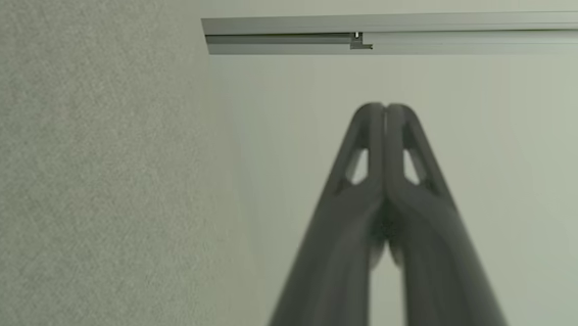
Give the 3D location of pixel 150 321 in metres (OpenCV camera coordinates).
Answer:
(-0.085, 0.099, 0.362)

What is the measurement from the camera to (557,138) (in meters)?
0.817

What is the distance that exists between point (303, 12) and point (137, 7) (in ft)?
1.490

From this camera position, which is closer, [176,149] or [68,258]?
[68,258]

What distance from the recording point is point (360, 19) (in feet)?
2.450

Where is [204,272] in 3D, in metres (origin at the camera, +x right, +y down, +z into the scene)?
(-0.066, 0.088, 0.454)

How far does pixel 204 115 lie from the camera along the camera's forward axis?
1.491 feet

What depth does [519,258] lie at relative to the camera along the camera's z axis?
99.4cm

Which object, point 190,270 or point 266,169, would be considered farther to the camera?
point 266,169

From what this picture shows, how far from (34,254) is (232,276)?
0.279 metres

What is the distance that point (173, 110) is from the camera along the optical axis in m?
0.392

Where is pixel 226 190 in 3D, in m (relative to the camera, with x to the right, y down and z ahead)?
(-0.056, 0.024, 0.506)

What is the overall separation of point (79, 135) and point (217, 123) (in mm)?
207

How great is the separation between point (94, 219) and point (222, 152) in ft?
0.664

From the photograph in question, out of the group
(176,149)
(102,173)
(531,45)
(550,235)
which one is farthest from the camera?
(550,235)

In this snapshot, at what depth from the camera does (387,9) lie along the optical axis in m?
0.732

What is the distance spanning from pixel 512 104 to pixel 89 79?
2.290 feet

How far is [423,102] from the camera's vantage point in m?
0.813

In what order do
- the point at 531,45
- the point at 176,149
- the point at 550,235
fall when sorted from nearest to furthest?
the point at 176,149
the point at 531,45
the point at 550,235

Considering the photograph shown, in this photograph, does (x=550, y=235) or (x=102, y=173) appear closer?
(x=102, y=173)

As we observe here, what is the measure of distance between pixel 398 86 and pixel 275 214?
0.363 m

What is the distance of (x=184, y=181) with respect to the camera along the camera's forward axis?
410 millimetres

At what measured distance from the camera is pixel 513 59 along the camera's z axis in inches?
29.35
